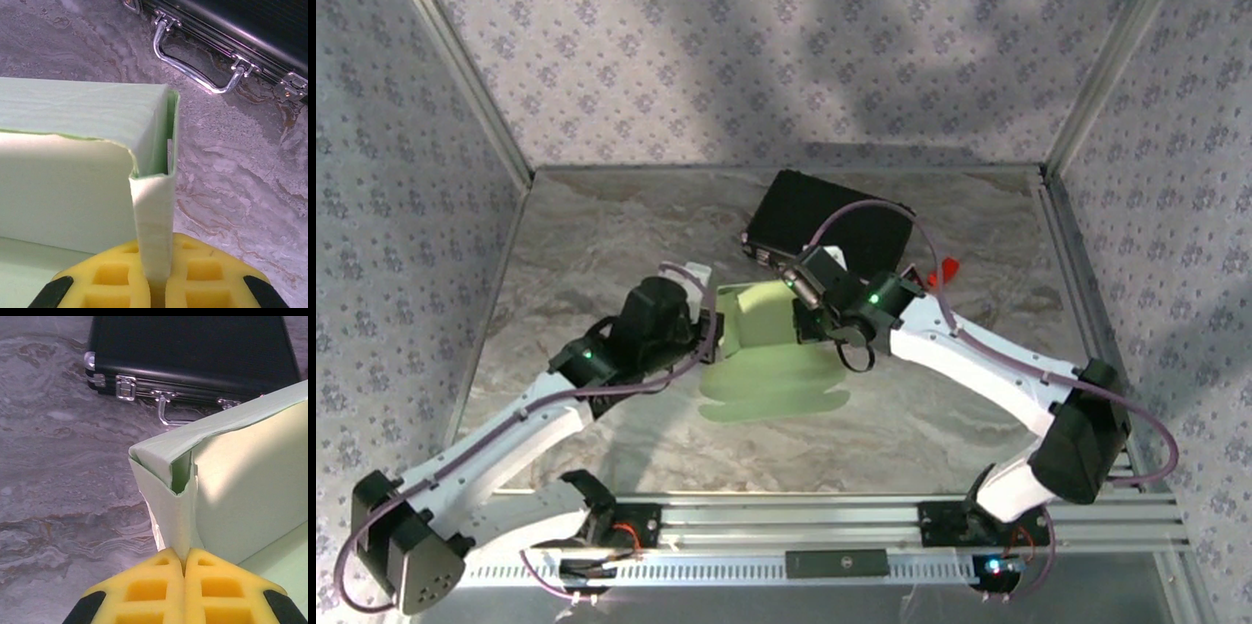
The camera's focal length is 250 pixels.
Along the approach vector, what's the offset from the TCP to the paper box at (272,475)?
6.7 centimetres
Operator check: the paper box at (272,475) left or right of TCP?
right
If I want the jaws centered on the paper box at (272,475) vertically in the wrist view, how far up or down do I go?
0.3 centimetres up
